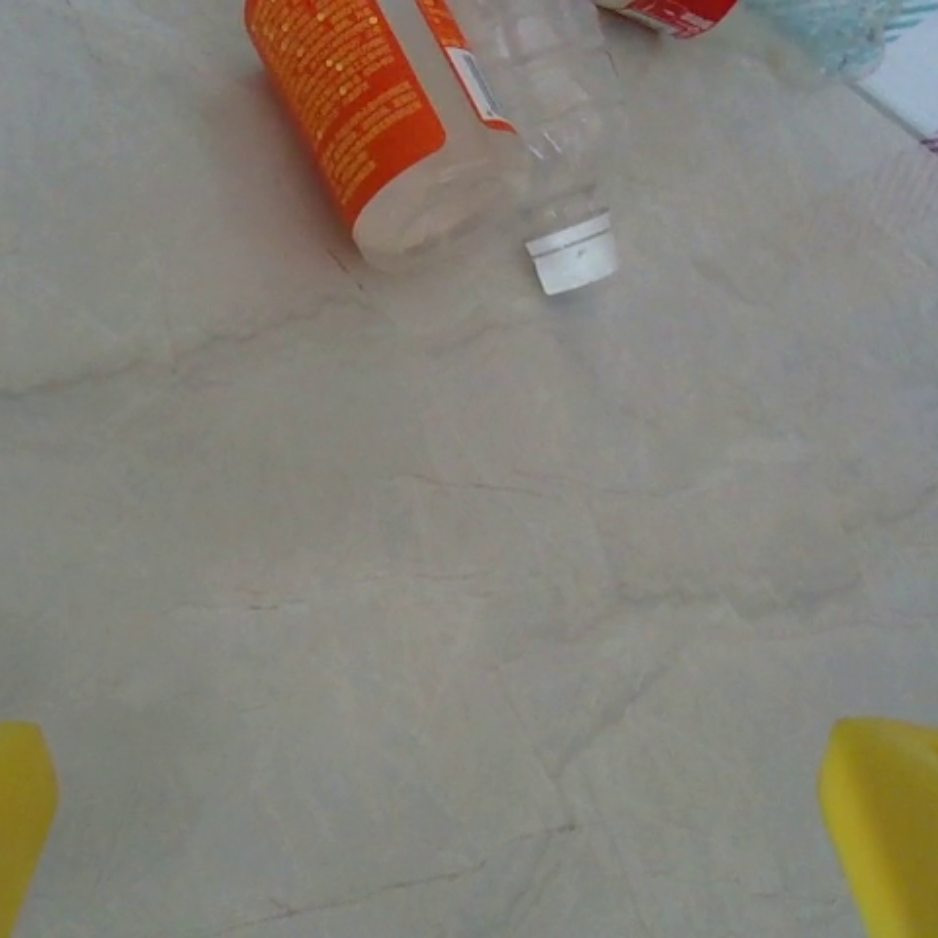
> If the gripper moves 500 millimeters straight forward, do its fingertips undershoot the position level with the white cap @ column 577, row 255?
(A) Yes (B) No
(B)
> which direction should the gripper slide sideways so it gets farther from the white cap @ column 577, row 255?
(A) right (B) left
(B)
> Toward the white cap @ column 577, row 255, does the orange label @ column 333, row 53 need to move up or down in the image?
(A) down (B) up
(A)
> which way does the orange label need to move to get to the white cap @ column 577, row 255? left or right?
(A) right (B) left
(A)
